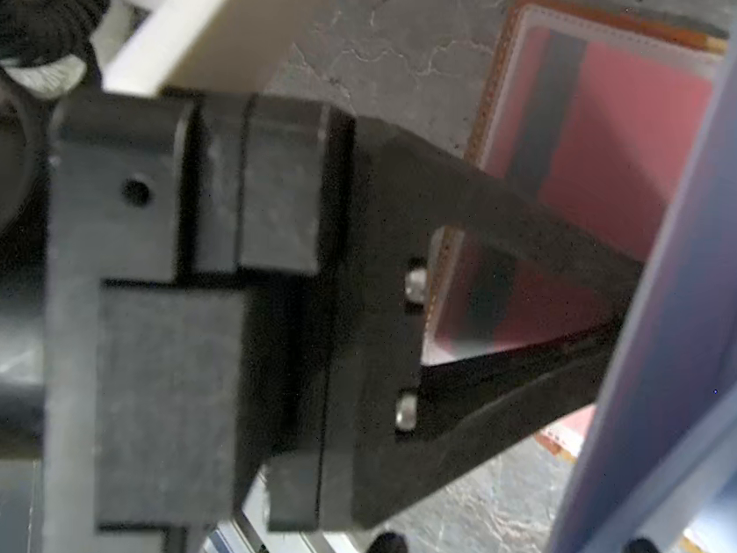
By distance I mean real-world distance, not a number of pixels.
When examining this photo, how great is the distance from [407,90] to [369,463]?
12.5cm

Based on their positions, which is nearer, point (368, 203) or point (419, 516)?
point (368, 203)

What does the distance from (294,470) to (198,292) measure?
0.144 ft

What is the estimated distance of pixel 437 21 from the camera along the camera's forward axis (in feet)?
0.599

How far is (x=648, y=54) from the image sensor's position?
0.412 ft

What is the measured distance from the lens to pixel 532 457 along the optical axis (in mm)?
163

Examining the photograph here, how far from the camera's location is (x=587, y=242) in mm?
110

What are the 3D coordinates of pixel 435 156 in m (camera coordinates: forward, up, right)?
(0.098, 0.019, 0.012)

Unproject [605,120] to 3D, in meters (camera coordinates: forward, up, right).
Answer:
(0.134, 0.036, 0.058)

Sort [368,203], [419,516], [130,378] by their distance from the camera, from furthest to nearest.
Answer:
[419,516], [368,203], [130,378]

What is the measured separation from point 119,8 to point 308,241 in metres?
0.070

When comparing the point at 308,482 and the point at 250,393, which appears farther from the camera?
the point at 308,482

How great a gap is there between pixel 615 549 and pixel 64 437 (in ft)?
0.258

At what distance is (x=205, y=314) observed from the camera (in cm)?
7.3

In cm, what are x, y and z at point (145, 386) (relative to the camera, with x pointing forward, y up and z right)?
(7.6, -1.1, -2.3)

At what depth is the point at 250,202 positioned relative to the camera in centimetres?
7.4

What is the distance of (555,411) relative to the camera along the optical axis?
117 mm

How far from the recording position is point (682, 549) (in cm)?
13.1

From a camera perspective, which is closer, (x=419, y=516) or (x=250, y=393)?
(x=250, y=393)

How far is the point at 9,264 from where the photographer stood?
4.10 inches

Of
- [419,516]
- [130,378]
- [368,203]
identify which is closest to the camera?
[130,378]

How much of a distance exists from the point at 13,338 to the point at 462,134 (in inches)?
4.66

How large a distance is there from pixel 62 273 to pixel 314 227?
0.026m
